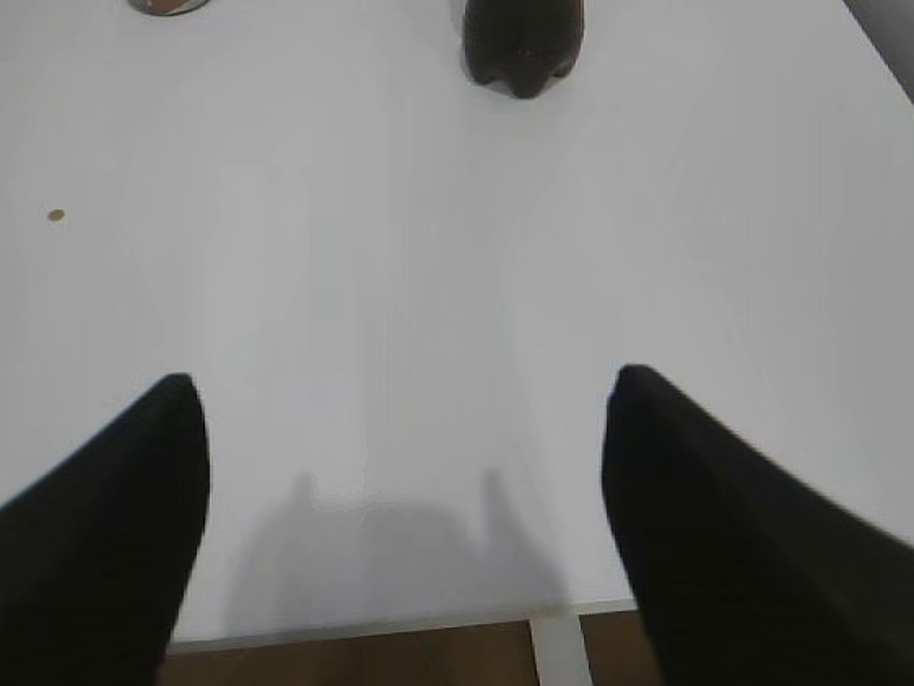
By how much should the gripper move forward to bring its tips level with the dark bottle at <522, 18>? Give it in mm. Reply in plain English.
The approach depth from the fingertips to the dark bottle at <522, 18> is about 272 millimetres.
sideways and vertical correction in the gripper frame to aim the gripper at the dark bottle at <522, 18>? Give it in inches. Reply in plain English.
The sideways and vertical offset from the gripper's axis to the dark bottle at <522, 18> is 2.2 inches right and 1.0 inches up.
